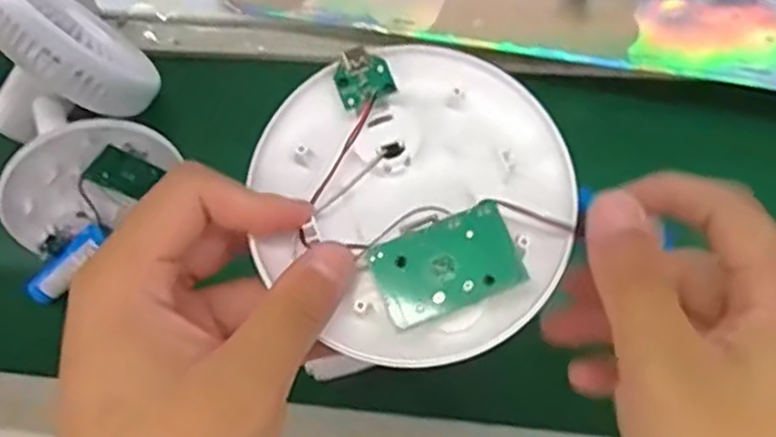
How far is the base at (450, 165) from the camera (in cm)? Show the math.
Edges: (411, 44), (411, 369)
Real size ~ 11.0 cm
Apparent size = 369 - 44 = 325 px
Focal length ~ 740 px
Distance from the camera = focal length * real size / apparent size = 740 * 11.0 / 325 = 25.0 cm
